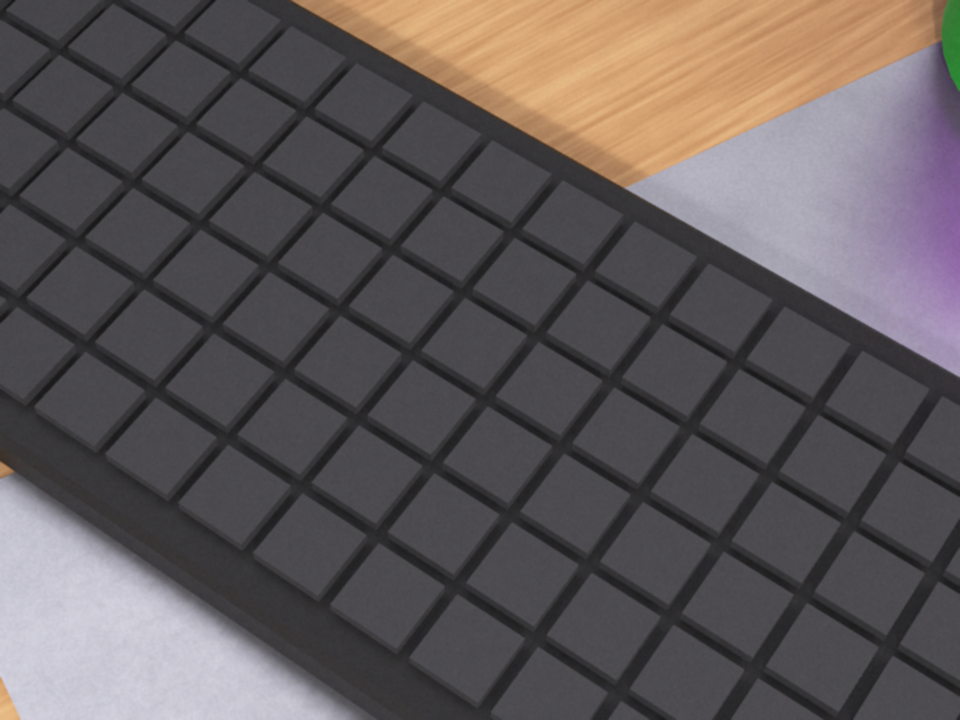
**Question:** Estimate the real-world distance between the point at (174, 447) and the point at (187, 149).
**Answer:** 7.5 cm

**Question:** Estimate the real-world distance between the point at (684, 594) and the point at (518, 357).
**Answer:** 6.3 cm

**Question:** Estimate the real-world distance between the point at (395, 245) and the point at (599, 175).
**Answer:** 5.0 cm

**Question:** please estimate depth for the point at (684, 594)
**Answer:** 37.3 cm

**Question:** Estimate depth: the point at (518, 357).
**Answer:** 40.0 cm

